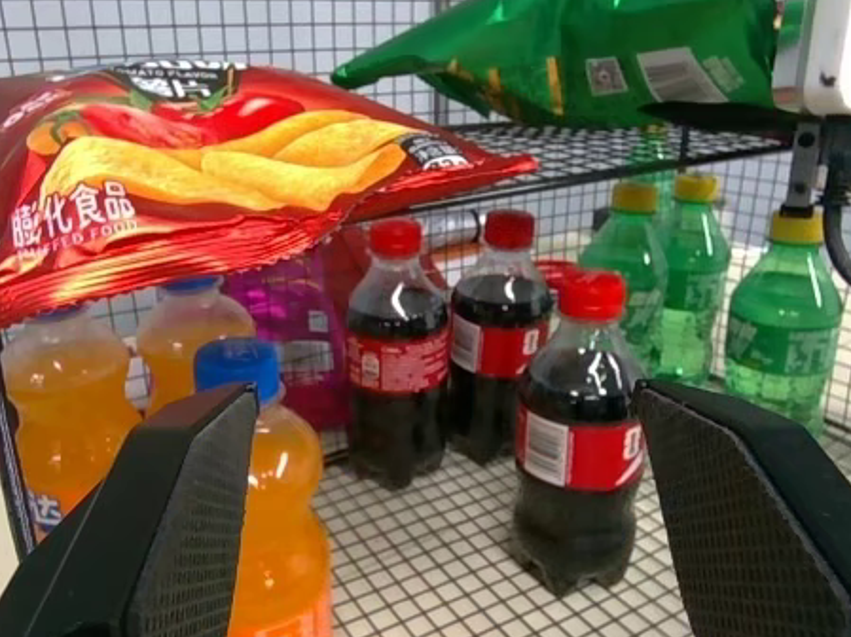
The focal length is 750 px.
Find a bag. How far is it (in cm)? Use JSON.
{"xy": [586, 35], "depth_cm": 30.5}
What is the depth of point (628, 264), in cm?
46.6
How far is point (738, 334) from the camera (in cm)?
42.5
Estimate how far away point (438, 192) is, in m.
0.20
